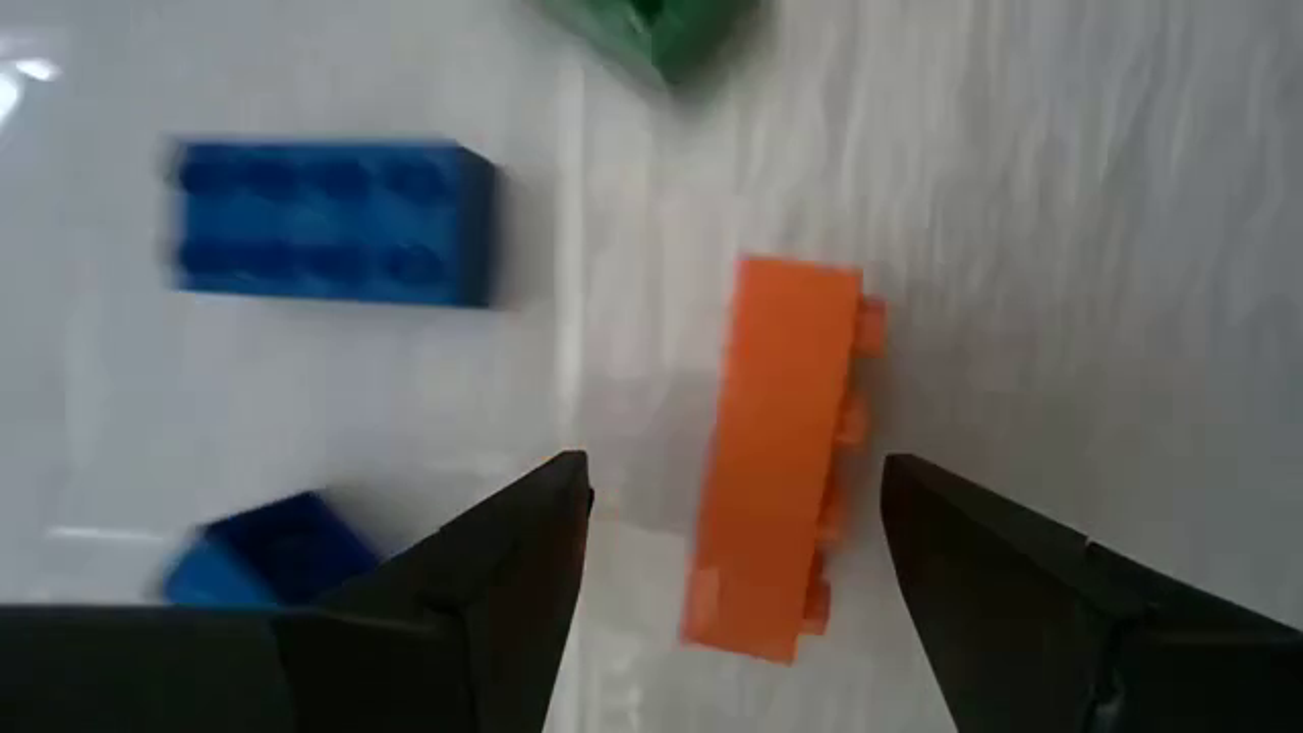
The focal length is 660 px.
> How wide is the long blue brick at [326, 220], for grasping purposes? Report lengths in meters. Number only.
0.032
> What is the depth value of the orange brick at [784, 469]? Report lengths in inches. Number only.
4.0
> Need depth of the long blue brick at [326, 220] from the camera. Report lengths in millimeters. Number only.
132
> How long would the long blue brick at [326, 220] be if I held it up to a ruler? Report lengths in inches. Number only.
2.6
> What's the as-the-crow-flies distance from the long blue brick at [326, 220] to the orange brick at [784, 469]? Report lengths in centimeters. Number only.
10.2
